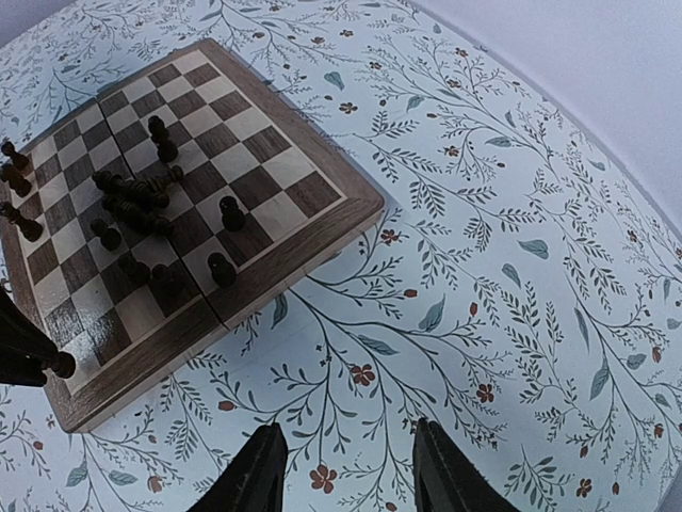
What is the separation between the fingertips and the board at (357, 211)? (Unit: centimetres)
~18.2 cm
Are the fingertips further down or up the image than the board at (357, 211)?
down
